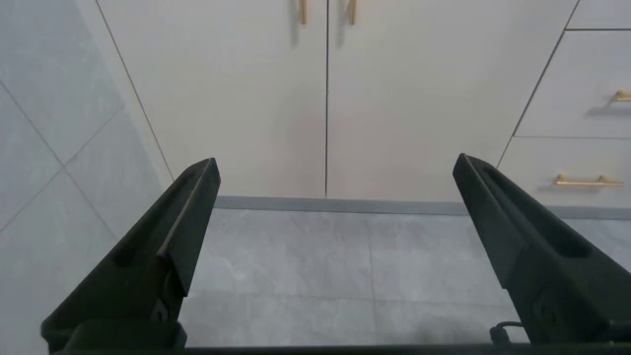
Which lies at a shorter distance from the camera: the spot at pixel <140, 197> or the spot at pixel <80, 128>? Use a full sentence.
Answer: Looking at the spot at pixel <140, 197> and the spot at pixel <80, 128>, the camera sits closer to the spot at pixel <80, 128>.
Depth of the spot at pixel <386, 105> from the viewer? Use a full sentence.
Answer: The spot at pixel <386, 105> appears at a camera distance of 68.9 cm.
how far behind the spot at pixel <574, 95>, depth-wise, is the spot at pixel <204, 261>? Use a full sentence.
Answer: Seen from the camera, the spot at pixel <204, 261> lies further off than the spot at pixel <574, 95> by about 24.2 cm.
